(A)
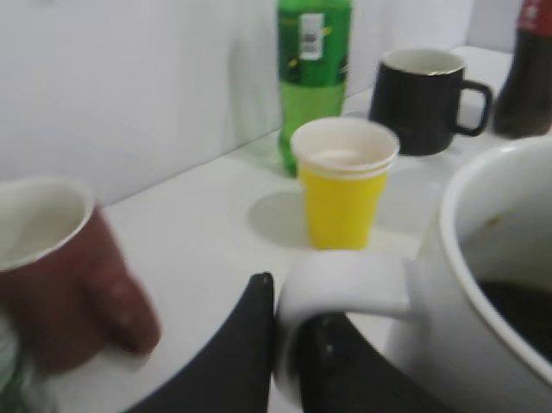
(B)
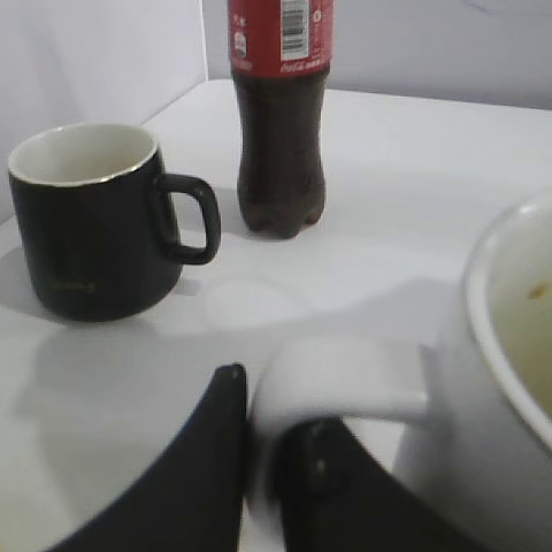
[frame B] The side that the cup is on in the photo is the right.
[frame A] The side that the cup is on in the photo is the right.
